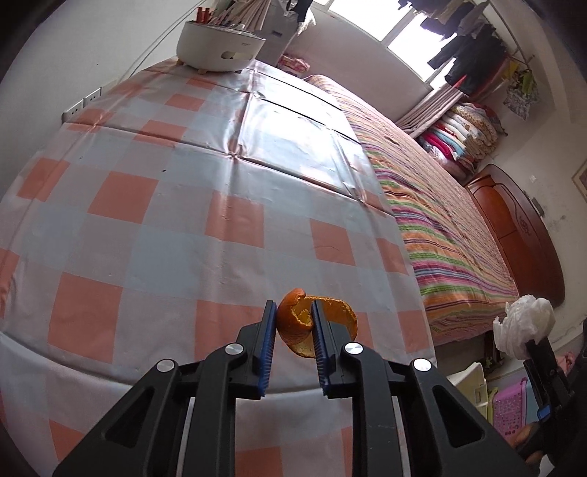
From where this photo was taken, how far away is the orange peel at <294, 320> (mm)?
about 108 millimetres

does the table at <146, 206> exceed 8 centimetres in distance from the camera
yes

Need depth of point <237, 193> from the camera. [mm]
about 223 millimetres

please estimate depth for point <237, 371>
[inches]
about 2.7 inches

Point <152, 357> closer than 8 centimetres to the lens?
no

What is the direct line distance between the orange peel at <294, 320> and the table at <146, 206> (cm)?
about 15.7 centimetres

